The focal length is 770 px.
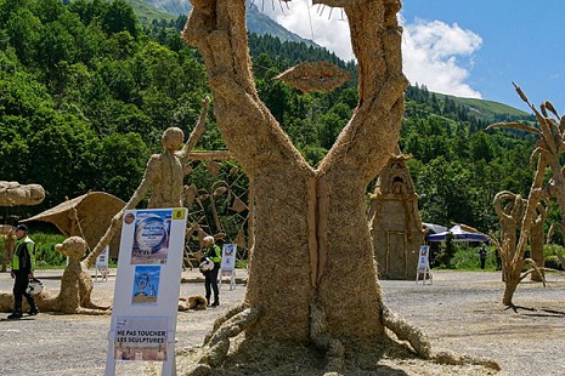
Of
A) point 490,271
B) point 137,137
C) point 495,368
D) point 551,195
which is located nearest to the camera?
point 495,368

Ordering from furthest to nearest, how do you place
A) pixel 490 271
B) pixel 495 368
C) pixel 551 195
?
pixel 490 271 > pixel 551 195 > pixel 495 368

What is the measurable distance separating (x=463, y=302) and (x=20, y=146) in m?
48.4

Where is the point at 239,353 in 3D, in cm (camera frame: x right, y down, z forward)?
(-43, 166, 778)

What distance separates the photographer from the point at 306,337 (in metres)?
8.05

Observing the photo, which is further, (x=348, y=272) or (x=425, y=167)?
(x=425, y=167)

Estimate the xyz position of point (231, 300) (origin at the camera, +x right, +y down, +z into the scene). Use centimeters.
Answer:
(-118, 259, 1784)

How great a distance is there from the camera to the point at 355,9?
351 inches

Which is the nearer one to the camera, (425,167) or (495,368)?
(495,368)

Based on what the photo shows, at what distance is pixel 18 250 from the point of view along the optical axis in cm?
1301

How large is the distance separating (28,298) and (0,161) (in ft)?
158

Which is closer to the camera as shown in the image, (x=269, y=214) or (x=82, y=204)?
(x=269, y=214)

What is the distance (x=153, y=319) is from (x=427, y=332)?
645cm

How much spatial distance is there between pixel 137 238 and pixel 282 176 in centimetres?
258

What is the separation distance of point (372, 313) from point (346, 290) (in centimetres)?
44

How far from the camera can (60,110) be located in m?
71.7

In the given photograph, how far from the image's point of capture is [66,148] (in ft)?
194

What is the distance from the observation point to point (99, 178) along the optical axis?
59.2 m

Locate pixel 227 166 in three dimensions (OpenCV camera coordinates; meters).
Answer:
(-3.41, -1.34, 47.96)

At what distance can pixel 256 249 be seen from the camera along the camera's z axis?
825 centimetres

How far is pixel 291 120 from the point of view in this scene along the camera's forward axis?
76.5m

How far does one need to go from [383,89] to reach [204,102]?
330 inches

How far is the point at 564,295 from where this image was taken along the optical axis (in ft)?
63.9
